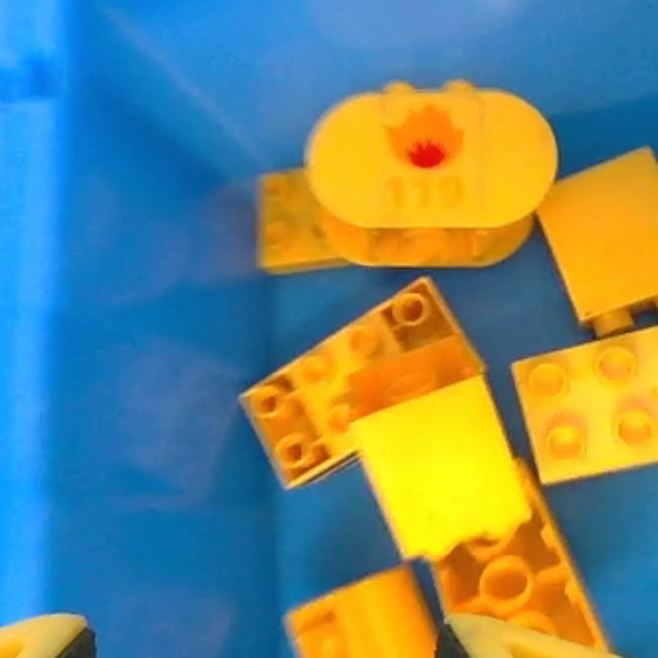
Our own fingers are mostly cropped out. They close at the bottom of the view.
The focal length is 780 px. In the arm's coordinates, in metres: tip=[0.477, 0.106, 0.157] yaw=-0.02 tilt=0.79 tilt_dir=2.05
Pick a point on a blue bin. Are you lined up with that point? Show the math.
Blue bin: pixel (30, 137)
Where the gripper would land if lowered vertically: (458, 588)
Error right in the image ≈ -0.066 m
Error up in the image ≈ 0.095 m
Image right, in the arm's axes = (cos(yaw), sin(yaw)) = (cos(-0.02), sin(-0.02)) = (1.000, -0.020)
Image up, in the arm's axes = (-sin(yaw), cos(yaw)) = (0.020, 1.000)
Move = error right * image right + error up * image up = -0.066 * (1.000, -0.020) + 0.095 * (0.020, 1.000) = (-0.064, 0.096) m
New position = tip + move = (0.477, 0.106) + (-0.064, 0.096) = (0.413, 0.202) m
Length of the move = sqrt((-0.064)^2 + 0.096^2) = 0.115 m
Lined up (within 0.02 m)? 0.115 >= 0.02, so no
